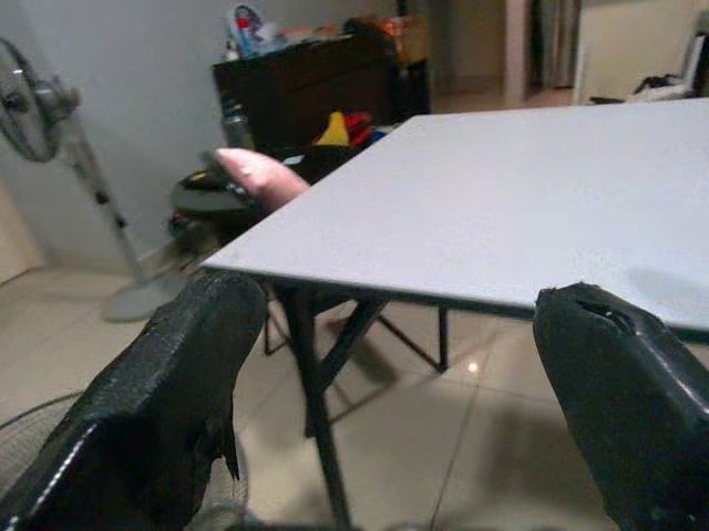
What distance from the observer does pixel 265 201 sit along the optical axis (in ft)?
2.885

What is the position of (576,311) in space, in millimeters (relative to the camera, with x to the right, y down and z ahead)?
(40, 8, 83)

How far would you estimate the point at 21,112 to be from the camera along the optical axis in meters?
1.259

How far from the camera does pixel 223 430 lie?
0.080 metres

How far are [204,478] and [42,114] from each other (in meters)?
1.528

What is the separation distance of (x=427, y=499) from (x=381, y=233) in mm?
644

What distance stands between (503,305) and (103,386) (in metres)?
0.326

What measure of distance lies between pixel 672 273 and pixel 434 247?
0.644 ft

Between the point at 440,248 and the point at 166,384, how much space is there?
397mm

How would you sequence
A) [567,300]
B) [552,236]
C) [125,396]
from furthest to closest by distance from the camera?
[552,236], [567,300], [125,396]

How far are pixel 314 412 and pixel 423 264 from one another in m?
0.324

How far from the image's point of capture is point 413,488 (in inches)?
36.01

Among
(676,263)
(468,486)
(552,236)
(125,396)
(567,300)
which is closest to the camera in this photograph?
(125,396)

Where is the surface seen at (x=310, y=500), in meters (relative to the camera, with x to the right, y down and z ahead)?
(-0.097, 0.476, 0.915)

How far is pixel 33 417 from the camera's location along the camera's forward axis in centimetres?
56.1

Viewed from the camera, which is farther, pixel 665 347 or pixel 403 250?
pixel 403 250

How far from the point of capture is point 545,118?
787 mm

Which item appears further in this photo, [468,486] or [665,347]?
[468,486]

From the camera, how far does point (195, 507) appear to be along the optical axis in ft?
0.239

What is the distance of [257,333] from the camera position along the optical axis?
0.104 metres

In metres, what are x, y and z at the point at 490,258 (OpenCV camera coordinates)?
(0.120, -0.007, 0.413)

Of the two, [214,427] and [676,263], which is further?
[676,263]

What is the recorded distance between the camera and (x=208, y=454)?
75mm
